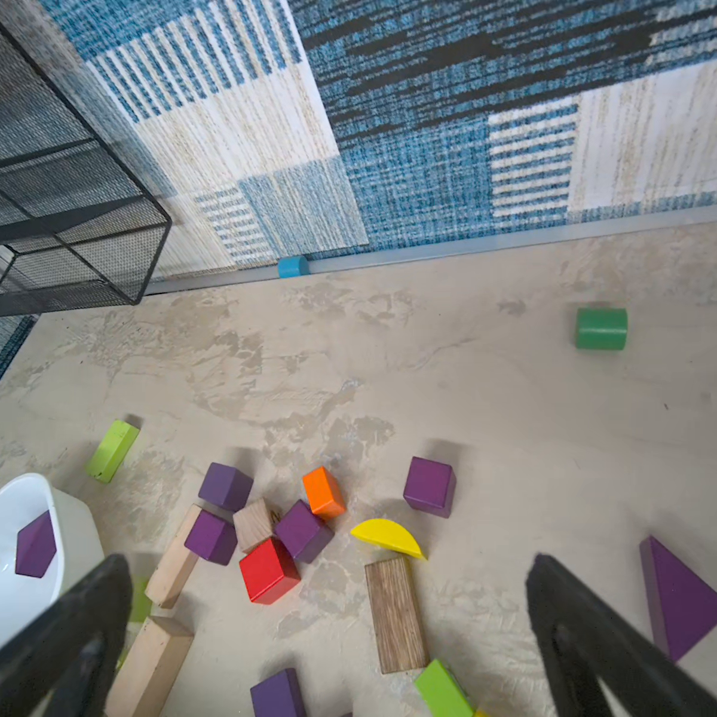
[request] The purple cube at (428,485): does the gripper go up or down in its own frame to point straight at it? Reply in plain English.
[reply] In the end effector's frame, pointing straight at the purple cube at (428,485) requires the gripper to move down.
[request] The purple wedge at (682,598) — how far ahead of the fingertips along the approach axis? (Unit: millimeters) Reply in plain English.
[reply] In the pointing direction, the distance still to close between the jaws and the purple wedge at (682,598) is 75 mm.
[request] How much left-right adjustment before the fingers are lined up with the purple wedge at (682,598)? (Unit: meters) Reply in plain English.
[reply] The sideways correction needed to align the end effector with the purple wedge at (682,598) is 0.184 m right.
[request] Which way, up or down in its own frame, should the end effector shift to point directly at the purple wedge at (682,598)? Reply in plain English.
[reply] For pointing at the purple wedge at (682,598), the required vertical shift in the end effector's frame is down.
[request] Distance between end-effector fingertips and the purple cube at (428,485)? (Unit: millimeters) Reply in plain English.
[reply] The Euclidean distance from the gripper fingertips to the purple cube at (428,485) is 207 mm.
